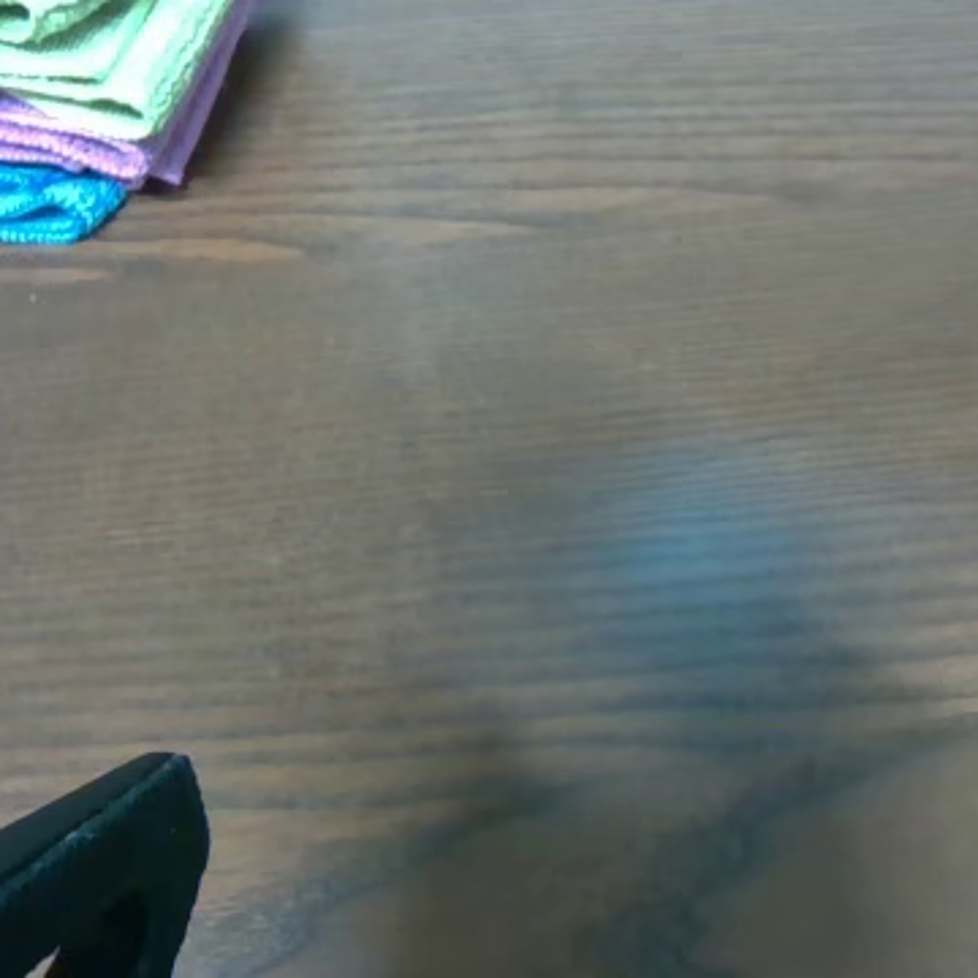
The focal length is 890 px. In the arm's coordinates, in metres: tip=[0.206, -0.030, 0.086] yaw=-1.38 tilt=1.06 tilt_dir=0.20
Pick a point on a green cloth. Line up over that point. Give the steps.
Green cloth: pixel (101, 77)
Going straight down, the gripper lands at: (596, 936)
Offset right in the picture ~ -0.147 m
Offset up in the picture ~ 0.218 m
Picture right, in the arm's axes = (cos(yaw), sin(yaw)) = (cos(-1.38), sin(-1.38)) = (0.190, -0.982)
Picture up, in the arm's axes = (-sin(yaw), cos(yaw)) = (0.982, 0.190)
Move = offset right * picture right + offset up * picture up = -0.147 * (0.190, -0.982) + 0.218 * (0.982, 0.190) = (0.186, 0.186) m
Target = tip + move = (0.206, -0.030) + (0.186, 0.186) = (0.392, 0.156) m
Length of the move = sqrt(0.186**2 + 0.186**2) = 0.263 m
Lined up before the move (within 0.02 m)? 0.263 >= 0.02, so no
